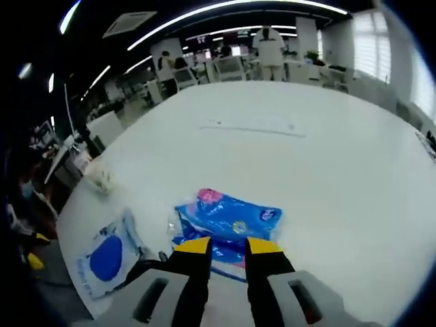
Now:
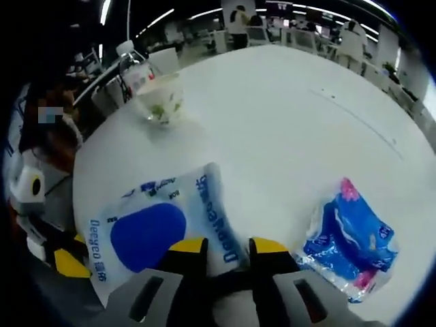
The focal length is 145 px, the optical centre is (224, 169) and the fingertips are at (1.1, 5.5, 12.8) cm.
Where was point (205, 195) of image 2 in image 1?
[125, 226]
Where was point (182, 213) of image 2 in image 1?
[119, 238]
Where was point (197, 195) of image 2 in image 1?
[123, 227]
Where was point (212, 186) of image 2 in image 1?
[127, 221]
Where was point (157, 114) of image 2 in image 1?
[99, 185]
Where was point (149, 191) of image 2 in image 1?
[103, 233]
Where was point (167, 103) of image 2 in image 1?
[102, 178]
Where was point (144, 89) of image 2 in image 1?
[87, 171]
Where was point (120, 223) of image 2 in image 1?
[93, 255]
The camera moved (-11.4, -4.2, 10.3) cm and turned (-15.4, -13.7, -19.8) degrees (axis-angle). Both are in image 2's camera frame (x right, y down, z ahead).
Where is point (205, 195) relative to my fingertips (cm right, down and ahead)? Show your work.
In image 1: (125, 226)
Lens distortion: too large to triangulate
Estimated depth ≈ 14.0 cm
Right of the camera = (x − centre x) × depth ÷ focal length = (205 − 224) × 14.0 ÷ 145 = -1.8 cm
Down from the camera = (y − centre y) × depth ÷ focal length = (195 − 169) × 14.0 ÷ 145 = 2.5 cm
From the fingertips = (right, down, depth) − fingertips = (-1.8, 2.5, 14.0) − (1.1, 5.5, 12.8) = (-2.9, -3.0, 1.2) cm
Would closing now pinch that exact spot? no
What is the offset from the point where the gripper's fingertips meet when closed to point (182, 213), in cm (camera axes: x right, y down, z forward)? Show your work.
In image 1: (119, 238)
Lens distortion: too large to triangulate
Estimated depth ≈ 13.9 cm
Right of the camera ≈ -4.3 cm
Down from the camera ≈ 4.5 cm
From the fingertips = (right, down, depth) − fingertips = (-4.3, 4.5, 13.9) − (1.1, 5.5, 12.8) = (-5.4, -1.0, 1.1) cm
Would closing now pinch that exact spot? no
